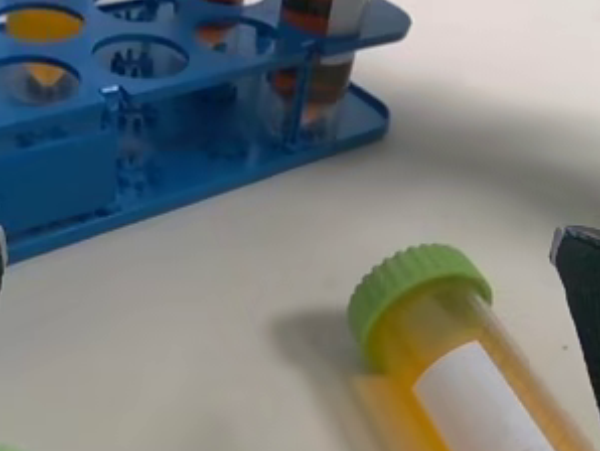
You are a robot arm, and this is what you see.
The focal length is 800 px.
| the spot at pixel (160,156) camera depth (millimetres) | 252 |
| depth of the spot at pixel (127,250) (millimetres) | 225 |
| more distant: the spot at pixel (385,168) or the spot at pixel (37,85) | spot at pixel (385,168) |
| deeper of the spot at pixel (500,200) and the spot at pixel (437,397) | spot at pixel (500,200) |
